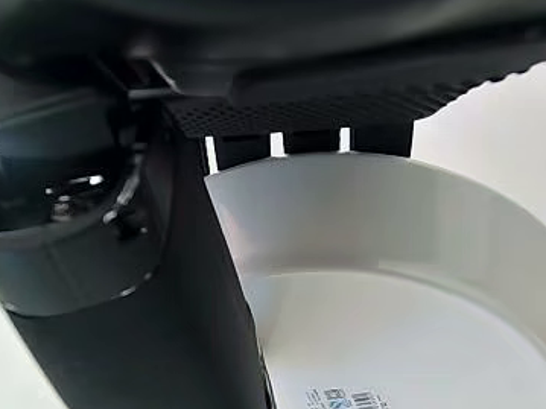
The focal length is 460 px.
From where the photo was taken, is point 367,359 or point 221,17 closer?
point 221,17

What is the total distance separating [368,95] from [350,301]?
5.1 centimetres

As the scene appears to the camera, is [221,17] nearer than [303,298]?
Yes

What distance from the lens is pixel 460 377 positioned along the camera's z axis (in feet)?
0.373

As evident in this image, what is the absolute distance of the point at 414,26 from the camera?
5.1 cm

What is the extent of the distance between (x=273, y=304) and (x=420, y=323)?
0.114ft

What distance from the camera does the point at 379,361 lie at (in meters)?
0.113

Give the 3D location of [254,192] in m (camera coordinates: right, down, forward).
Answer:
(-0.005, -0.003, 0.114)

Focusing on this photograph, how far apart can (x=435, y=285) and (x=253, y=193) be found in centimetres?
4.7

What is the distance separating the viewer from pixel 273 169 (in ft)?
0.383

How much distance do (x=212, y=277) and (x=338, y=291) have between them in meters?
0.045

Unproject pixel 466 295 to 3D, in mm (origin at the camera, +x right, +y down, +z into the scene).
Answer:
(43, 21, 103)

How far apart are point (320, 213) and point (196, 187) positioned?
48 millimetres

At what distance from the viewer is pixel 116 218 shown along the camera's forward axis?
0.053m

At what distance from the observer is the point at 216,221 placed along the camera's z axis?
0.071 m

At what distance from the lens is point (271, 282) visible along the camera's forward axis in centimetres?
10.3

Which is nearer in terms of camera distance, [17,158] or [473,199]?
[17,158]

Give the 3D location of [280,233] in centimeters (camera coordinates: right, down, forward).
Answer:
(0.2, 0.7, 10.6)

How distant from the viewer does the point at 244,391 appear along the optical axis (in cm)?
7.5

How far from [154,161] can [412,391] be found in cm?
9.5

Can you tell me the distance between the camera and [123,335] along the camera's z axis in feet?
0.199
